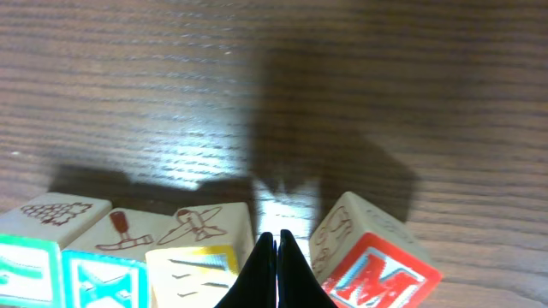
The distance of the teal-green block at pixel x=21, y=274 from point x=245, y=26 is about 0.114 m.
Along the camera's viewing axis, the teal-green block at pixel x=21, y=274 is 0.093 m out.
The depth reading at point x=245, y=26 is 0.098 m.
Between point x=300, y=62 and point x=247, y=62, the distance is 0.020 m.
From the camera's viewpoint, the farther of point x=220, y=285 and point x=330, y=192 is point x=330, y=192.
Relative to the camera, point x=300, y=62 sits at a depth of 0.100 m.
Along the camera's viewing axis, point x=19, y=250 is 0.091 m out.
